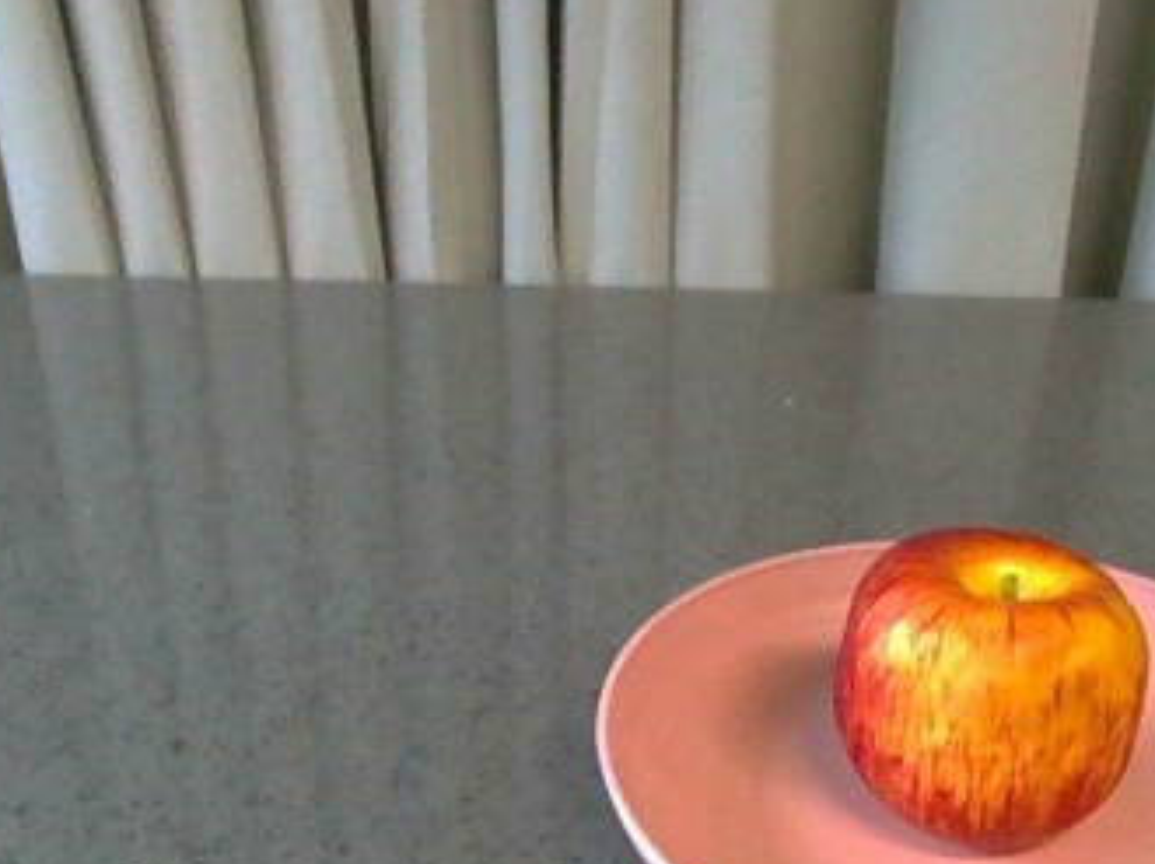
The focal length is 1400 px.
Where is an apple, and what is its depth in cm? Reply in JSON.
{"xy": [992, 673], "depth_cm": 29.9}
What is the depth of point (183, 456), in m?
0.539
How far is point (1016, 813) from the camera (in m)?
0.312
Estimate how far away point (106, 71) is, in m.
0.673
